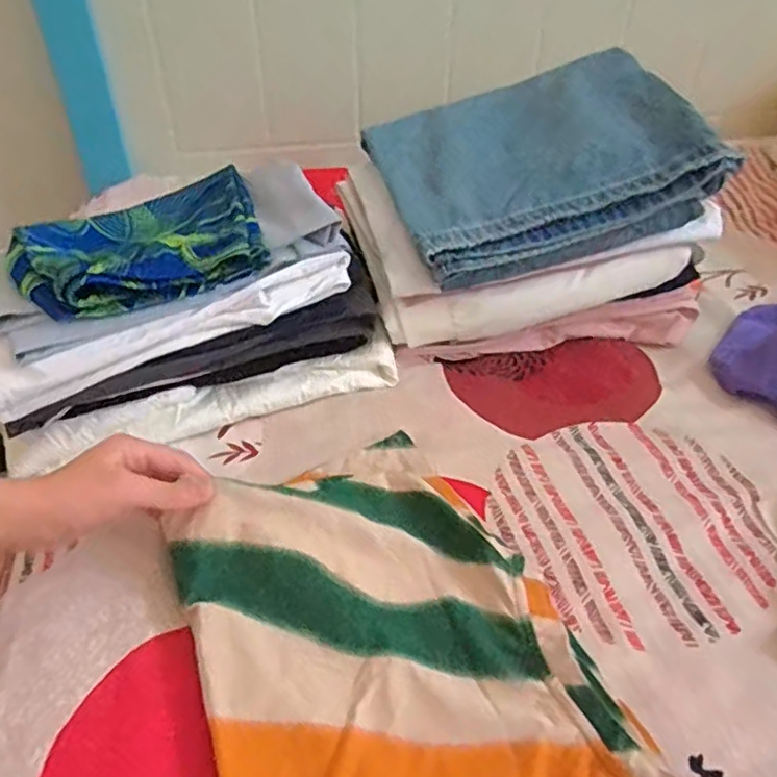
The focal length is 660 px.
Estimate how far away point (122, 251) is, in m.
0.59
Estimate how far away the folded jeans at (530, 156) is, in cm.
67.6
